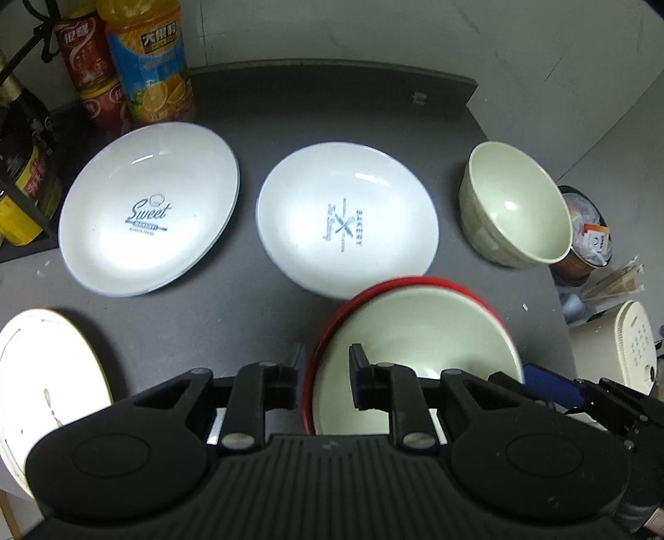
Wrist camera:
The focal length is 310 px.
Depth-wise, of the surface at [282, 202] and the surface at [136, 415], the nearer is the surface at [136, 415].
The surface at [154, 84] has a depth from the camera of 22.5 centimeters.
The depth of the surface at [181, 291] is 25.2 centimeters.
